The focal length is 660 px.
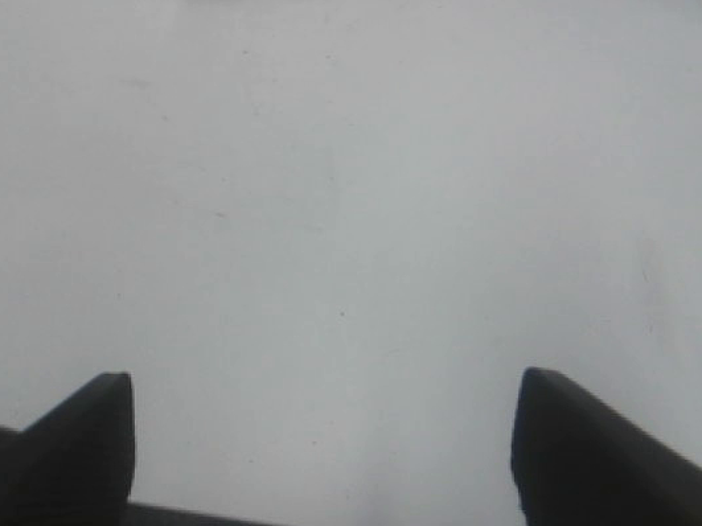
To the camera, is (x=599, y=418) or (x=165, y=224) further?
(x=165, y=224)

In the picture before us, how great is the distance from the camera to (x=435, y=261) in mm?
403

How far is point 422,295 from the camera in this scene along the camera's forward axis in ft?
1.29

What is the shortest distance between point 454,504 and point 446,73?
286mm

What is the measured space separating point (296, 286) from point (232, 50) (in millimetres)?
183

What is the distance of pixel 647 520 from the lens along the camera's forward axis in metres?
0.08

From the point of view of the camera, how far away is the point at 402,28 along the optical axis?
48.1 centimetres

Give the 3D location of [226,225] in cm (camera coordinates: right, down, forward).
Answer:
(-7.6, -2.3, 39.8)

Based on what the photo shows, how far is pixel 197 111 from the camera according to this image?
0.43 m

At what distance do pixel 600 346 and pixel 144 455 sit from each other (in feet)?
0.85

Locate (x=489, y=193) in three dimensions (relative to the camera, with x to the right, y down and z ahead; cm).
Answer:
(8.9, -4.5, 42.9)

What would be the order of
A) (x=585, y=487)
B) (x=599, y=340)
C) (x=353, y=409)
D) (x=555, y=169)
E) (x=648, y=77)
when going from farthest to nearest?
(x=648, y=77)
(x=555, y=169)
(x=599, y=340)
(x=353, y=409)
(x=585, y=487)

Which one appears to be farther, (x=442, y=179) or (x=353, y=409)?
(x=442, y=179)

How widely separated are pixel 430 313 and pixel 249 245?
115 mm

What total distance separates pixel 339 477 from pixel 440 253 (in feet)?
0.48

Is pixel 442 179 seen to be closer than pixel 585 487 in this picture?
No

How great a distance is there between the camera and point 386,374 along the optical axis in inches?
14.52

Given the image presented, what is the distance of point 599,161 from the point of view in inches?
17.74

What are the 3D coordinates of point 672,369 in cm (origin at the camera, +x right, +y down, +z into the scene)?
(18.4, 6.1, 39.2)

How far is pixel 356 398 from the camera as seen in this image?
36.1cm

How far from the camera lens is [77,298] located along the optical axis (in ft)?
1.21

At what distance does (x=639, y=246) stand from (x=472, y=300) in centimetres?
11.8

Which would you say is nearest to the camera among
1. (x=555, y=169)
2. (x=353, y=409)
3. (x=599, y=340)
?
(x=353, y=409)
